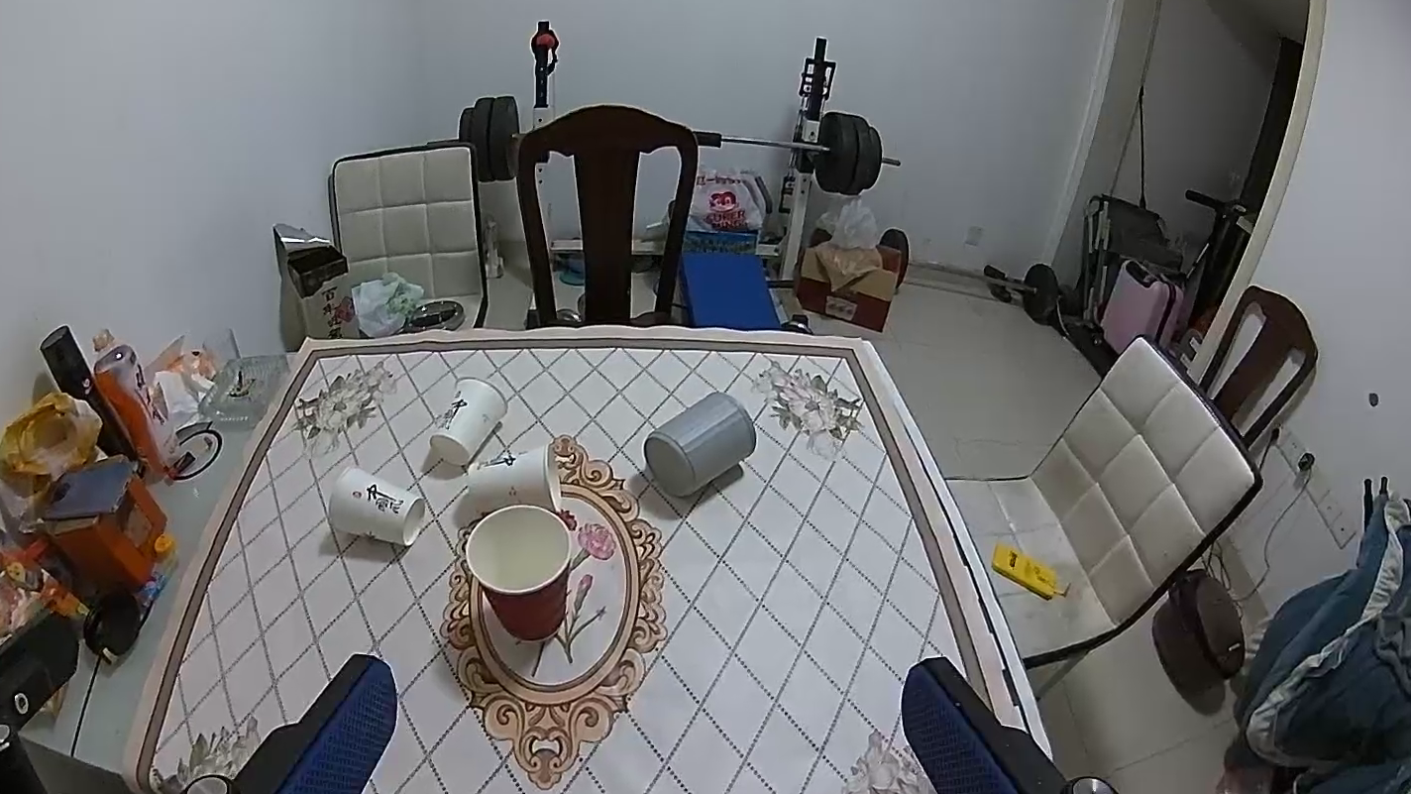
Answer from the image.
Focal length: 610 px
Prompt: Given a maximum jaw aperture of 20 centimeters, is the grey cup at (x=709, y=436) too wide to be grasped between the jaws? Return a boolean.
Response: False

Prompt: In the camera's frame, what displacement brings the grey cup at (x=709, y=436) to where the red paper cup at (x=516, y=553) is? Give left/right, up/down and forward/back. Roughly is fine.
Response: Left 17 centimeters / down 11 centimeters / back 15 centimeters.

